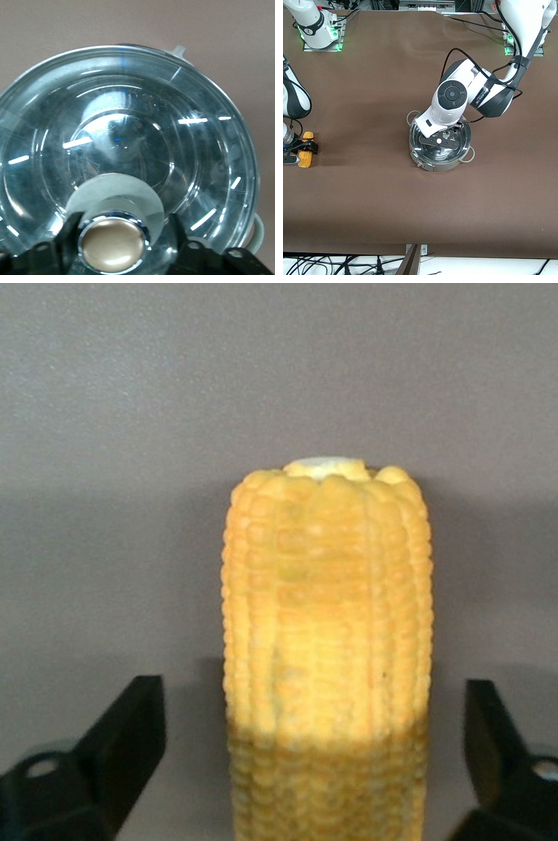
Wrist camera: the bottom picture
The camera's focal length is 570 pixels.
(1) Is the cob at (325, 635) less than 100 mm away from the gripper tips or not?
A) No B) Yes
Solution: B) Yes
